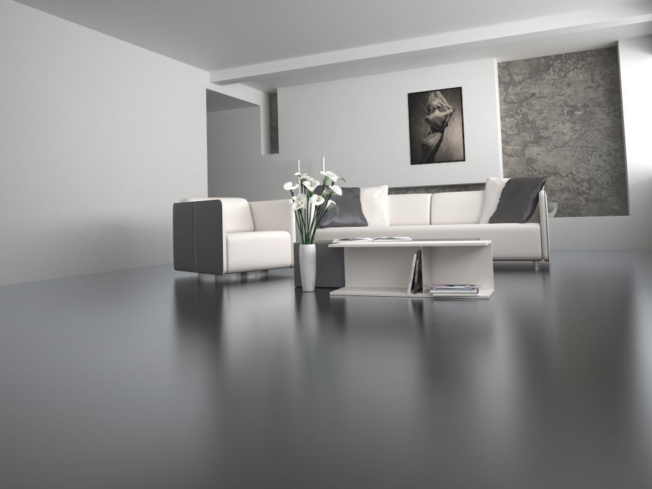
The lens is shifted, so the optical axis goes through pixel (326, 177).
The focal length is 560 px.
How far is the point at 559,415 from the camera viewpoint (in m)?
1.34

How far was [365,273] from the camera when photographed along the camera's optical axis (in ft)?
12.3

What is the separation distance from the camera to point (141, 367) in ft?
6.29

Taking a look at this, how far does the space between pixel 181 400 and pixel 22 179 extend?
4.17 m

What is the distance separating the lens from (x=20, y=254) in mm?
4915

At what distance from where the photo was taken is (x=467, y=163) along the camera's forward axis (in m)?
7.42

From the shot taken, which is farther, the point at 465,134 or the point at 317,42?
the point at 465,134

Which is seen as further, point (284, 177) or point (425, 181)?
point (284, 177)

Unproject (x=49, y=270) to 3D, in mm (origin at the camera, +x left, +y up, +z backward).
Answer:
(2551, -864, -5169)

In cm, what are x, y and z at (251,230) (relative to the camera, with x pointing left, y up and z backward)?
(71, -51, -535)

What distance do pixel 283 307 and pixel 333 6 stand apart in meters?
3.28

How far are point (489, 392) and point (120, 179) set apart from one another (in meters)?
5.26

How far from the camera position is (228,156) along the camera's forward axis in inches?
354

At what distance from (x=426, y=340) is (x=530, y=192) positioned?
3.19m

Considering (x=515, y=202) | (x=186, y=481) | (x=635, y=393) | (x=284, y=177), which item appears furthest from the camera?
(x=284, y=177)

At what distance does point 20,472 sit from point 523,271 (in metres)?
4.05

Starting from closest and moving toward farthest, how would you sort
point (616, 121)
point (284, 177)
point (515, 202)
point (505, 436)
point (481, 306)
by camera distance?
point (505, 436)
point (481, 306)
point (515, 202)
point (616, 121)
point (284, 177)

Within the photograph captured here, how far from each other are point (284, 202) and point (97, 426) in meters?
3.69

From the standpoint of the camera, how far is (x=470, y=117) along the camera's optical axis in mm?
7438

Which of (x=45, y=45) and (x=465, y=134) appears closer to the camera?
(x=45, y=45)

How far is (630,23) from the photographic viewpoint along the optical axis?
5729 mm

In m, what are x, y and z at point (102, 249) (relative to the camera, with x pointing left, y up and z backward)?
(2.29, -0.75, -5.75)

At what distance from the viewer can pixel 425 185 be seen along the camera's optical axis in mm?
7645
